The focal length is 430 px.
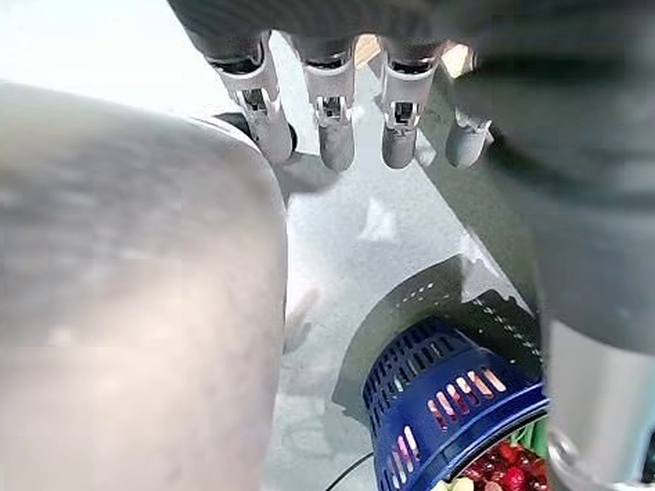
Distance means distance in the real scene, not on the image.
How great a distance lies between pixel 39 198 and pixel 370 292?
63.8cm

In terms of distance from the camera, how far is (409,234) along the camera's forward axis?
0.698 m

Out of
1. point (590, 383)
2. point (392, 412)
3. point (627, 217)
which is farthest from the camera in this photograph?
point (392, 412)

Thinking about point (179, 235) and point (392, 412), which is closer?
point (179, 235)

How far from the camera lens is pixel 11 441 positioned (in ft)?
0.269

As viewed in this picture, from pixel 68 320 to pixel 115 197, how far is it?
33 millimetres

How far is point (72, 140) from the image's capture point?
0.386 ft

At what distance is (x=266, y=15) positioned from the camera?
8.9 cm

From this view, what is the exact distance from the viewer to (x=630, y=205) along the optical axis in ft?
0.178

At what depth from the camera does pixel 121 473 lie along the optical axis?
9.3cm

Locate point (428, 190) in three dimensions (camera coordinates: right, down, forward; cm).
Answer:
(16.1, -8.7, 68.1)

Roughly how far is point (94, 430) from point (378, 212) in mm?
613

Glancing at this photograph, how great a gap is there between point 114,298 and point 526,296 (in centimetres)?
76.5

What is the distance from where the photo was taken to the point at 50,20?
0.591 m

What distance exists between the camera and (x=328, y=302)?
718 mm

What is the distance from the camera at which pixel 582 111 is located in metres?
0.051

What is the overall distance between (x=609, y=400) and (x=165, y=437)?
9.5 cm

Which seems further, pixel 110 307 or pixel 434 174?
pixel 434 174

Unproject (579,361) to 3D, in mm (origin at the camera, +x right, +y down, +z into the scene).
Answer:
(47, 22, 77)

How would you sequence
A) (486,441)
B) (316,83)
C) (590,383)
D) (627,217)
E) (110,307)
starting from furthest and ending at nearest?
(486,441) → (316,83) → (110,307) → (590,383) → (627,217)

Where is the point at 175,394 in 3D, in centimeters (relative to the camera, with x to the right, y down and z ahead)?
(-3.6, 3.6, 10.6)

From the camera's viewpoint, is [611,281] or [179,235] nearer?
[611,281]

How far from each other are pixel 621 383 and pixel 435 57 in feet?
0.333
